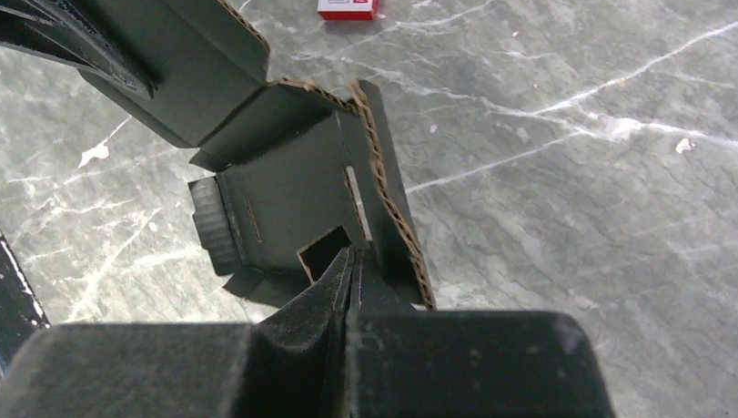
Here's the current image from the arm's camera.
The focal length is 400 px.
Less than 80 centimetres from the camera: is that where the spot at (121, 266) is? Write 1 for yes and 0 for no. 1
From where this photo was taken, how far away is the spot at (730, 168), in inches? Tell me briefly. The spot at (730, 168) has a depth from the camera of 8.4 inches.
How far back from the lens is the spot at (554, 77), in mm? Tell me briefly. Along the camera's viewing axis, the spot at (554, 77) is 235 millimetres out.
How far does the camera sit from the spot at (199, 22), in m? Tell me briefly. The estimated depth of the spot at (199, 22) from the camera is 0.130 metres.
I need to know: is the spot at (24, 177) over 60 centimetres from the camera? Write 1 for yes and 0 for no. 0
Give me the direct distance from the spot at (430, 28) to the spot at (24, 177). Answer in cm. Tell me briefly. The spot at (430, 28) and the spot at (24, 177) sit about 36.4 centimetres from each other.
